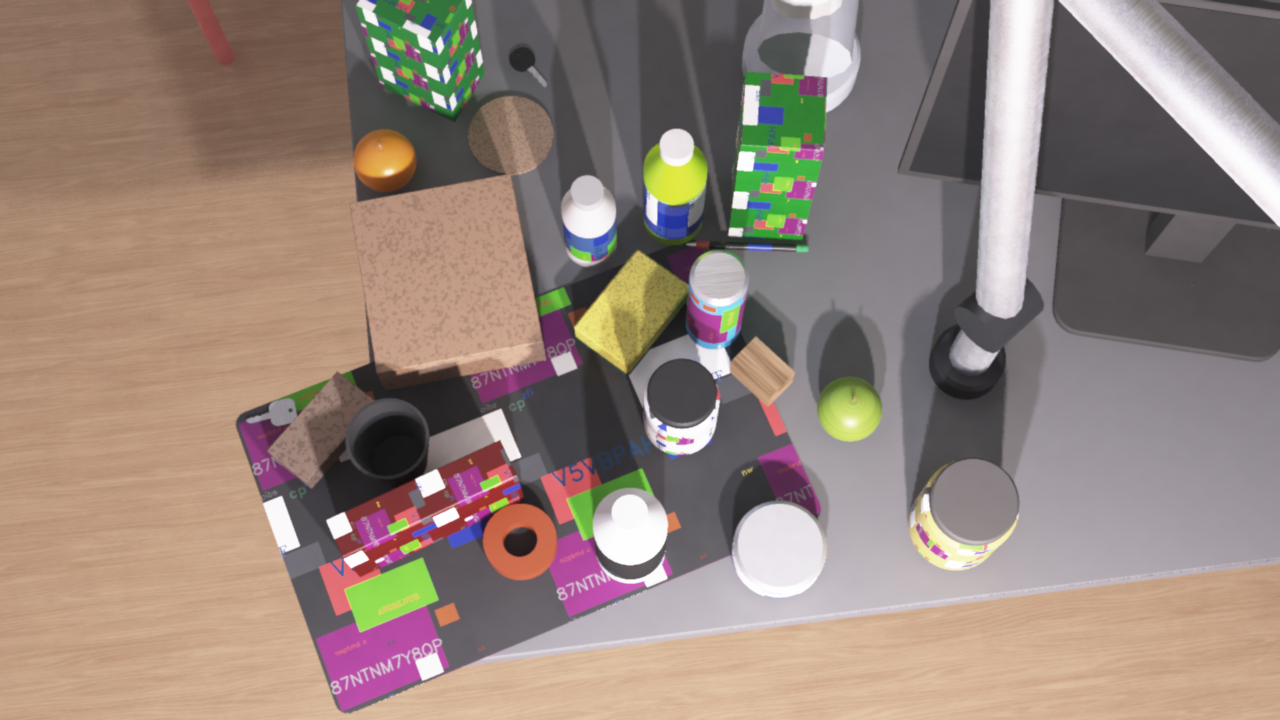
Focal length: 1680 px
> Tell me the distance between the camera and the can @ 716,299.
1.48 meters
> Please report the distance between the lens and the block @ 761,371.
1.57 meters
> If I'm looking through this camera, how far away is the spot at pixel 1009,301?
1.40 meters
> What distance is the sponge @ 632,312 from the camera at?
1.59 meters
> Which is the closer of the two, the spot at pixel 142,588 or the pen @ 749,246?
The pen @ 749,246
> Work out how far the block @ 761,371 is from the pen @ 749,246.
0.14 meters
